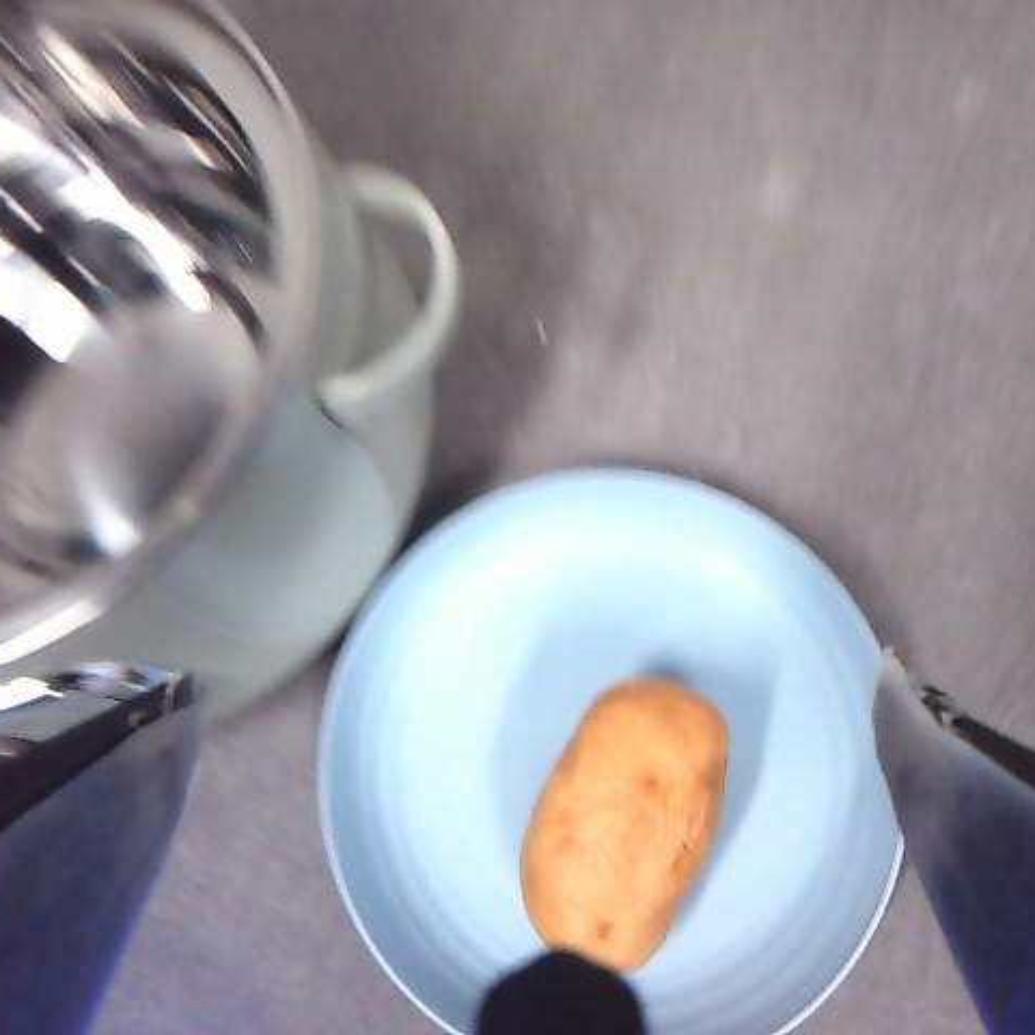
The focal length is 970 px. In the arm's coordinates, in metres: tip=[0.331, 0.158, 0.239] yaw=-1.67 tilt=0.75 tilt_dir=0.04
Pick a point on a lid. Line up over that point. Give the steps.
Lid: pixel (35, 348)
Where the gripper would land: (615, 804)
Error right in the picture ≈ -0.233 m
Error up in the picture ≈ 0.181 m
Picture right, in the arm's axes = (cos(yaw), sin(yaw)) = (cos(-1.67), sin(-1.67)) = (-0.099, -0.995)
Picture up, in the arm's axes = (-sin(yaw), cos(yaw)) = (0.995, -0.099)
Move = error right × picture right + error up × picture up = -0.233 × (-0.099, -0.995) + 0.181 × (0.995, -0.099) = (0.203, 0.214) m
New position = tip + move = (0.331, 0.158) + (0.203, 0.214) = (0.534, 0.372) m
Distance to move = √(0.203² + 0.214²) = 0.295 m
Lined up to begin with (within 0.02 m)? 0.295 ≥ 0.02, so no
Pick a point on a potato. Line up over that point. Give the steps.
Potato: pixel (626, 820)
Where the gripper would land: (615, 804)
Error right in the picture ≈ 0.003 m
Error up in the picture ≈ -0.005 m
Picture right, in the arm's axes = (cos(yaw), sin(yaw)) = (cos(-1.67), sin(-1.67)) = (-0.099, -0.995)
Picture up, in the arm's axes = (-sin(yaw), cos(yaw)) = (0.995, -0.099)
Move = error right × picture right + error up × picture up = 0.003 × (-0.099, -0.995) + (-0.005) × (0.995, -0.099) = (-0.005, -0.002) m
New position = tip + move = (0.331, 0.158) + (-0.005, -0.002) = (0.326, 0.156) m
Distance to move = √((-0.005)² + (-0.002)²) = 0.005 m
Lined up to begin with (within 0.02 m)? 0.005 < 0.02, so yes
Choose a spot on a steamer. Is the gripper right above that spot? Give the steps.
Steamer: pixel (324, 542)
Where the gripper would land: (615, 804)
Error right in the picture ≈ -0.091 m
Error up in the picture ≈ 0.080 m
Picture right, in the arm's axes = (cos(yaw), sin(yaw)) = (cos(-1.67), sin(-1.67)) = (-0.099, -0.995)
Picture up, in the arm's axes = (-sin(yaw), cos(yaw)) = (0.995, -0.099)
Move = error right × picture right + error up × picture up = -0.091 × (-0.099, -0.995) + 0.080 × (0.995, -0.099) = (0.089, 0.083) m
New position = tip + move = (0.331, 0.158) + (0.089, 0.083) = (0.420, 0.241) m
Distance to move = √(0.089² + 0.083²) = 0.122 m
Lined up (within 0.02 m)? 0.122 ≥ 0.02, so no
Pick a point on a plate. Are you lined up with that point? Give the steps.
Plate: pixel (488, 650)
Where the gripper would land: (615, 804)
Error right in the picture ≈ -0.049 m
Error up in the picture ≈ 0.060 m
Picture right, in the arm's axes = (cos(yaw), sin(yaw)) = (cos(-1.67), sin(-1.67)) = (-0.099, -0.995)
Picture up, in the arm's axes = (-sin(yaw), cos(yaw)) = (0.995, -0.099)
Move = error right × picture right + error up × picture up = -0.049 × (-0.099, -0.995) + 0.060 × (0.995, -0.099) = (0.065, 0.043) m
New position = tip + move = (0.331, 0.158) + (0.065, 0.043) = (0.396, 0.201) m
Distance to move = √(0.065² + 0.043²) = 0.078 m
Lined up (within 0.02 m)? 0.078 ≥ 0.02, so no
